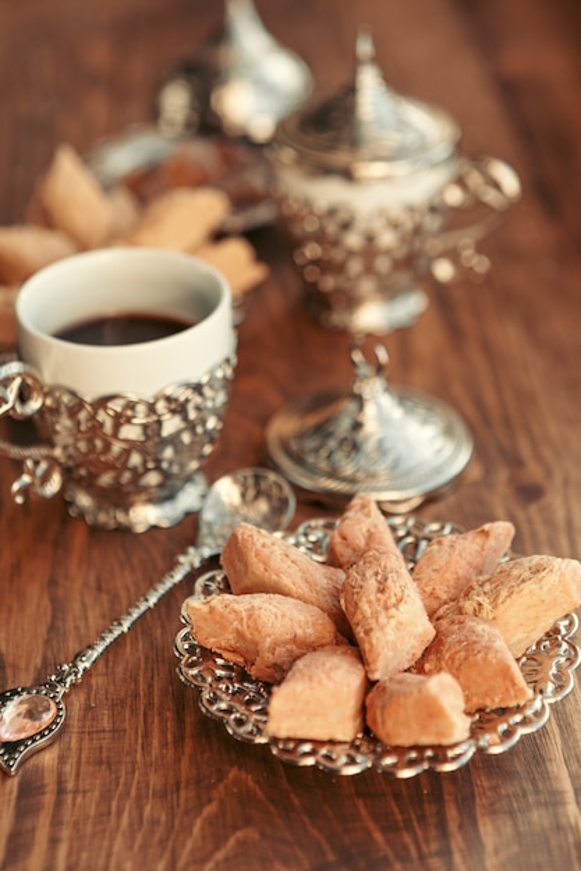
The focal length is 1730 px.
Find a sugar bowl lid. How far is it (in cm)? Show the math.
Position in the image: (367, 128)
Endpoints: (276, 131), (457, 125)
Apparent span = sqrt((457 - 276)^2 + (131 - 125)^2) = 181 px
Physical span: about 6.5 cm
Distance = focal length * physical span / apparent span = 1730 * 6.5 / 181 = 62.1 cm
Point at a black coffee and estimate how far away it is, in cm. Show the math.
Position in the image: (123, 329)
Endpoints: (55, 334), (191, 323)
Apparent span = sqrt((191 - 55)^2 + (334 - 323)^2) = 136 px
Physical span: about 4.4 cm
Distance = focal length * physical span / apparent span = 1730 * 4.4 / 136 = 56.0 cm
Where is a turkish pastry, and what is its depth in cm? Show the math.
Position in the image: (261, 630)
Endpoints: (190, 621), (344, 642)
Apparent span = sqrt((344 - 190)^2 + (642 - 621)^2) = 155 px
Physical span: about 4.2 cm
Distance = focal length * physical span / apparent span = 1730 * 4.2 / 155 = 46.9 cm
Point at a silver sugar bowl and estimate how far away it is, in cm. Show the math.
Position in the image: (381, 202)
Endpoints: (358, 35), (397, 327)
Apparent span = sqrt((397 - 358)^2 + (327 - 35)^2) = 295 px
Physical span: about 10.7 cm
Distance = focal length * physical span / apparent span = 1730 * 10.7 / 295 = 62.7 cm
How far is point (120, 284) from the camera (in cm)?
56.2
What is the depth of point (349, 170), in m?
0.611
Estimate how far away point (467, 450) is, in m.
0.571
